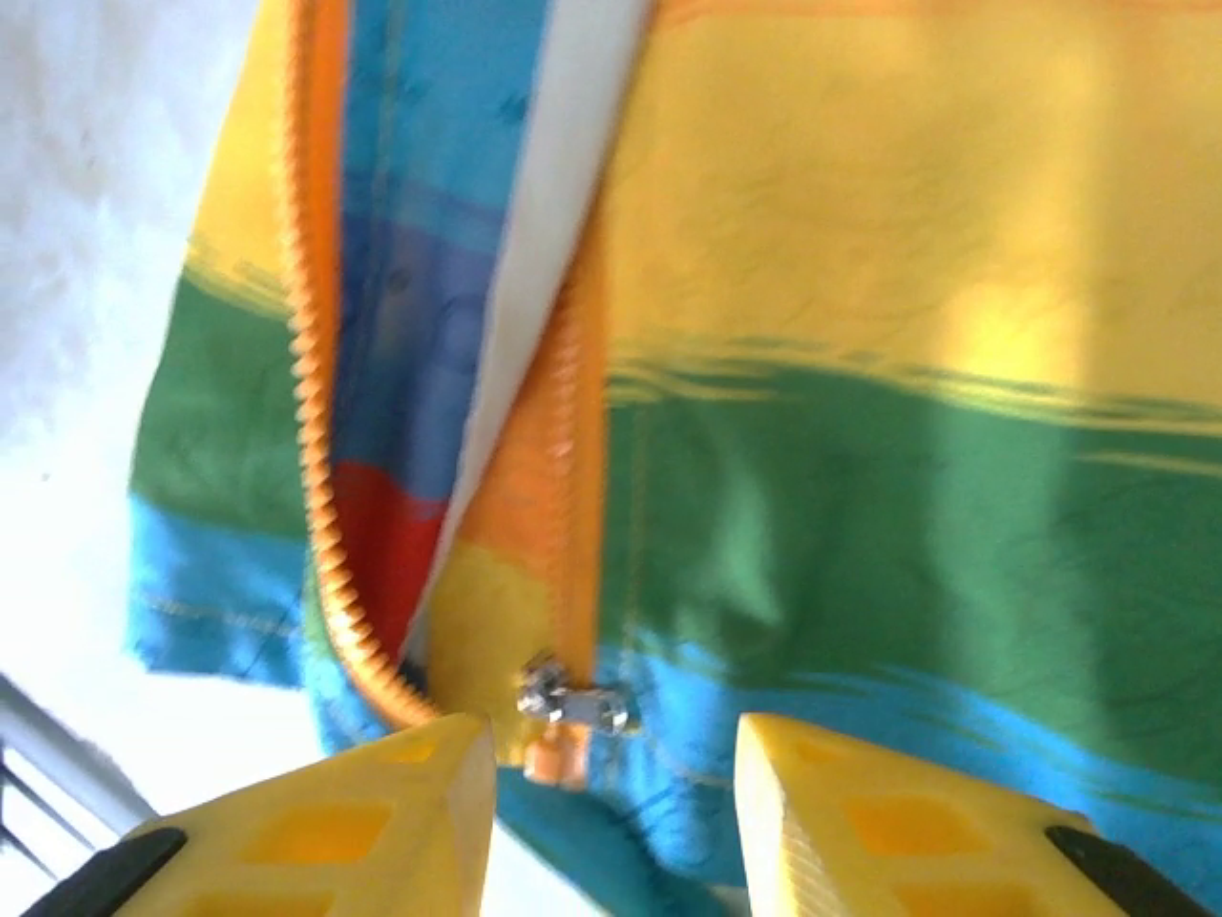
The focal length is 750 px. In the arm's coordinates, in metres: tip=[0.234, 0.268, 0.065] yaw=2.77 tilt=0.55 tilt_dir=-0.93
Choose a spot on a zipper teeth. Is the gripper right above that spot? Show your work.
Zipper teeth: at (405, 707)
Going straight down, the gripper lands at: (729, 628)
Error right in the picture ≈ -0.048 m
Error up in the picture ≈ -0.012 m
Picture right, in the arm's axes = (cos(yaw), sin(yaw)) = (cos(2.77), sin(2.77)) = (-0.932, 0.363)
Picture up, in the arm's axes = (-sin(yaw), cos(yaw)) = (-0.363, -0.932)
Move = error right · picture right + error up · picture up = -0.048 · (-0.932, 0.363) + (-0.012) · (-0.363, -0.932) = (0.049, -0.006) m
Target = tip + move = (0.234, 0.268) + (0.049, -0.006) = (0.283, 0.262) m
Length of the move = √(0.049² + (-0.006)²) = 0.049 m
Lined up (within 0.02 m)? 0.049 ≥ 0.02, so no
